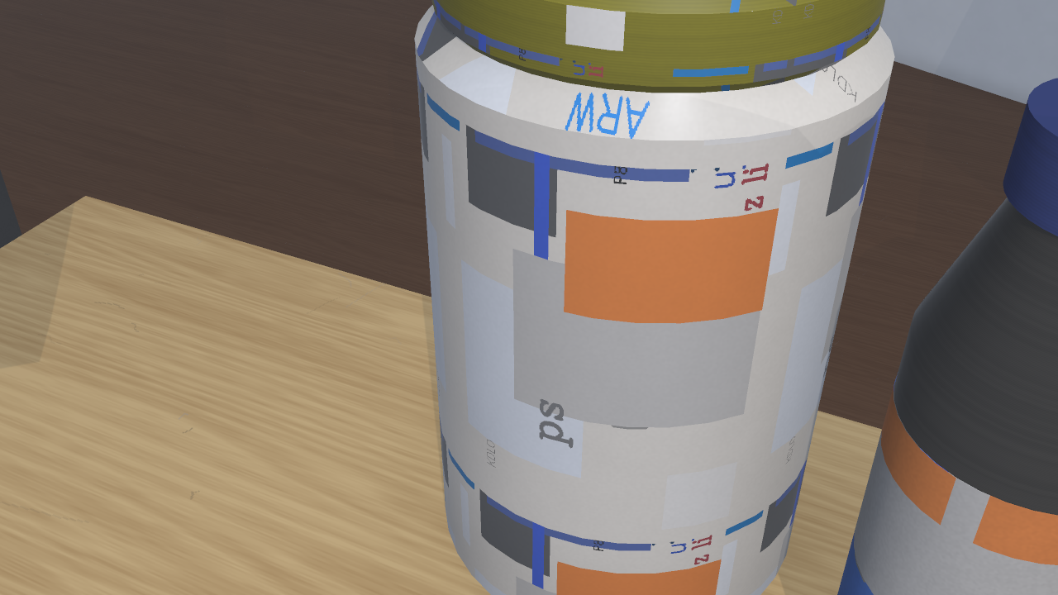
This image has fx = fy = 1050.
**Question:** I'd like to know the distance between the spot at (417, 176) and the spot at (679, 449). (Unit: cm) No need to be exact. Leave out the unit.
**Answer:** 195

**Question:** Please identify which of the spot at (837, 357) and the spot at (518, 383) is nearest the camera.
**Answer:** spot at (518, 383)

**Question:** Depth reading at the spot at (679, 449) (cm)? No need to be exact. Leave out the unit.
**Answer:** 19

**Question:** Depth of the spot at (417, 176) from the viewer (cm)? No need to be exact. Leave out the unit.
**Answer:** 211

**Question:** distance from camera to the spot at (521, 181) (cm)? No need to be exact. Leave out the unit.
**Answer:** 17

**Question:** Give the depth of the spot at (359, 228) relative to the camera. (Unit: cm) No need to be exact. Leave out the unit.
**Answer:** 195

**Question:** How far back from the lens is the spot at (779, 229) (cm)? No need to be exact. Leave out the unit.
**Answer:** 17

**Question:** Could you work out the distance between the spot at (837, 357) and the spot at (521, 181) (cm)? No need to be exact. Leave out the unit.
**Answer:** 156

